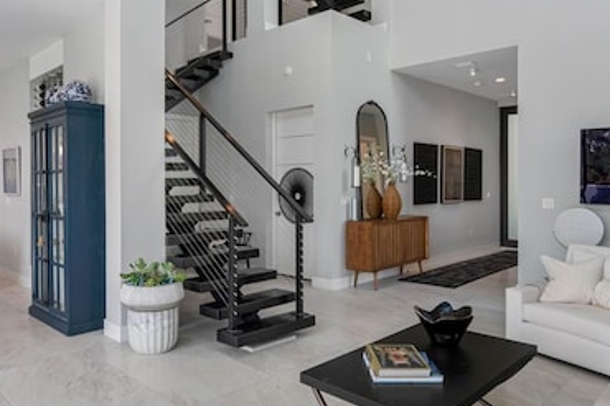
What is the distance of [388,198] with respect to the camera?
6.44 meters

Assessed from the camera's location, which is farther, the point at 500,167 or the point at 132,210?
the point at 500,167

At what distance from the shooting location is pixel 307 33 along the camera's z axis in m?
6.32

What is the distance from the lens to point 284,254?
270 inches

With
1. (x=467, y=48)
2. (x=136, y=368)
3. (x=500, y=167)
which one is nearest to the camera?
(x=136, y=368)

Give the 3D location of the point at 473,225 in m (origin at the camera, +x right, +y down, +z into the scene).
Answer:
(3.06, 0.38, 9.26)

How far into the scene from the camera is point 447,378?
2301 millimetres

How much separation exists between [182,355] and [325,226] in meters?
2.80

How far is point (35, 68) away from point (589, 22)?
637cm

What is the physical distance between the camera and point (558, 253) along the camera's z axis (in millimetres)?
5471

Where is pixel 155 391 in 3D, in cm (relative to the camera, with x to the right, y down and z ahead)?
(-96, 120, 319)

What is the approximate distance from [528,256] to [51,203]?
502cm

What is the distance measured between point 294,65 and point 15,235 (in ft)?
14.2

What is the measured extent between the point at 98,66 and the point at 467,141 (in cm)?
663

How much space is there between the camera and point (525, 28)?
561 cm

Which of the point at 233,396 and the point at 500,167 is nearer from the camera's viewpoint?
the point at 233,396

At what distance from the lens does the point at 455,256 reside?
8469mm

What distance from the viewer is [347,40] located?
626cm

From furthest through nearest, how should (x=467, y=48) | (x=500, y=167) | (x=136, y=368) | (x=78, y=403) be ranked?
(x=500, y=167), (x=467, y=48), (x=136, y=368), (x=78, y=403)

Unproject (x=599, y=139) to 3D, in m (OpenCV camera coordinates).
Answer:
(2.94, -0.65, 5.11)

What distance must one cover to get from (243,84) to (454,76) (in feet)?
10.4

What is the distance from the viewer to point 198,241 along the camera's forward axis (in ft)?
15.4

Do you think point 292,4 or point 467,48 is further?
point 292,4
